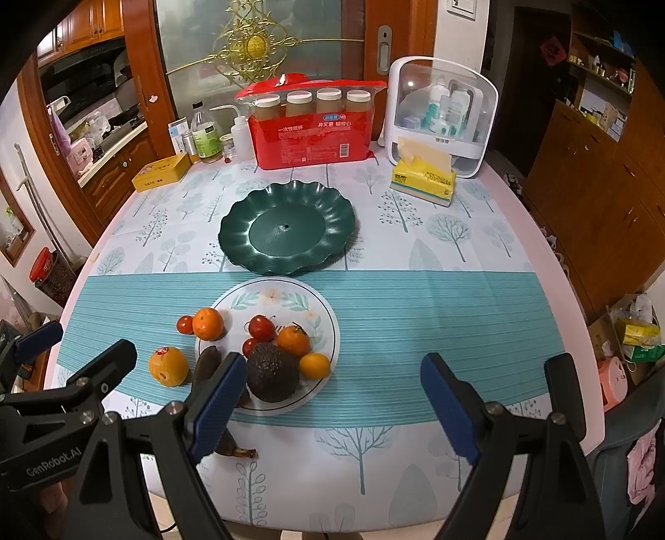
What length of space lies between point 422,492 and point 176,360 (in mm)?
339

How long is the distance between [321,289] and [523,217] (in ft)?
1.741

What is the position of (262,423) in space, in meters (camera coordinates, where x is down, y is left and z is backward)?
(0.164, 0.085, -0.264)

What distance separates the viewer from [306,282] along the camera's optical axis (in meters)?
0.381

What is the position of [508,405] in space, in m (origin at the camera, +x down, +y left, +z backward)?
(0.164, -0.240, -0.259)

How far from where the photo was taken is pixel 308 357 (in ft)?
0.938

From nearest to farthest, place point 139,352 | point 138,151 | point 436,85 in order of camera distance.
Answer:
point 139,352
point 436,85
point 138,151

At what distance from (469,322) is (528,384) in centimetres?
14.0

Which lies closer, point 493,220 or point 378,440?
point 378,440

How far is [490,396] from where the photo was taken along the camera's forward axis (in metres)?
0.270

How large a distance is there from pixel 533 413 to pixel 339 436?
282mm

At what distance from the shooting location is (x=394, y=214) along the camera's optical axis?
469 millimetres

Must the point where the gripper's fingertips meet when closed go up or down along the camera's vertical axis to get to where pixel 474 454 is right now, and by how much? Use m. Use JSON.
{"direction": "down", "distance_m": 0.017}

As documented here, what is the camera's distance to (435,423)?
0.259 meters

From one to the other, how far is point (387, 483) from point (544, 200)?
7.366 feet

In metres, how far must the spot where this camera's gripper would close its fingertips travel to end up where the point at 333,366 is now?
0.189

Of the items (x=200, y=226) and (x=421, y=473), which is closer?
(x=421, y=473)

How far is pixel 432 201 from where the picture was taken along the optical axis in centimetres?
49.4

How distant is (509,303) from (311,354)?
330 mm

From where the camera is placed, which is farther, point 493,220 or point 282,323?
point 493,220

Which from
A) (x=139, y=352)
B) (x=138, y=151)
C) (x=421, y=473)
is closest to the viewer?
(x=421, y=473)

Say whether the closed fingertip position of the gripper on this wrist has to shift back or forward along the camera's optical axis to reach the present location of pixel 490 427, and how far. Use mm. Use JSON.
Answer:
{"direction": "back", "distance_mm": 66}

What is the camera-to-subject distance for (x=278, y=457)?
24.0cm

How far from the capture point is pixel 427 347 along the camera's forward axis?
0.318 meters

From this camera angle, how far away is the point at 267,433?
0.257 meters

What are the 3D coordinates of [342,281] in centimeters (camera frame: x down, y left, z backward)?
(-0.6, -1.3, -38.0)

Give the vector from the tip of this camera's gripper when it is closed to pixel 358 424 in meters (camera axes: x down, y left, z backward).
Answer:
(0.125, -0.028, -0.135)
